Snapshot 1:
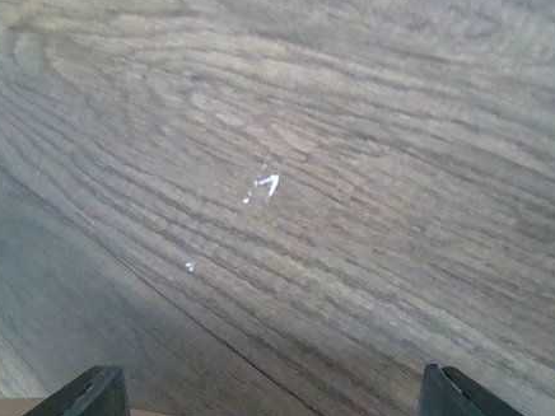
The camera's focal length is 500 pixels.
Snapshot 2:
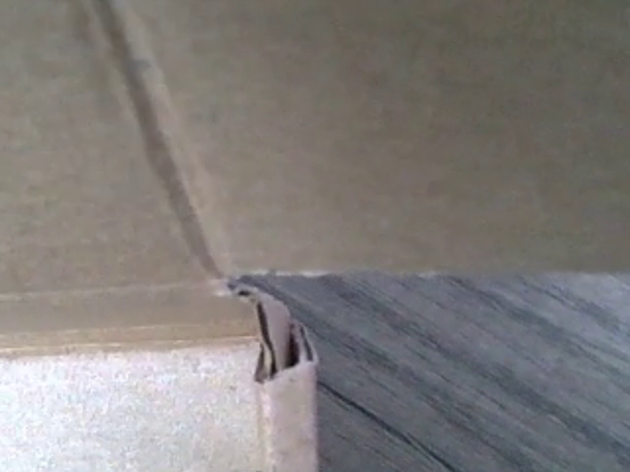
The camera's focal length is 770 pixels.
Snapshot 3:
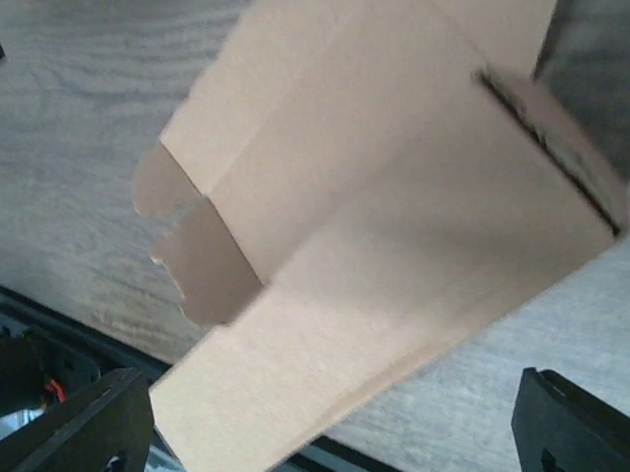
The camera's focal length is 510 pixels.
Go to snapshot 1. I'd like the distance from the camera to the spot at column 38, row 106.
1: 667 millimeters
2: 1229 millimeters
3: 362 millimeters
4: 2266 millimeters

3

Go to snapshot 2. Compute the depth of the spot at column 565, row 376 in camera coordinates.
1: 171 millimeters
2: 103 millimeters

1

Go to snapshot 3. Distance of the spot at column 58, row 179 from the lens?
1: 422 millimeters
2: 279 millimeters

1

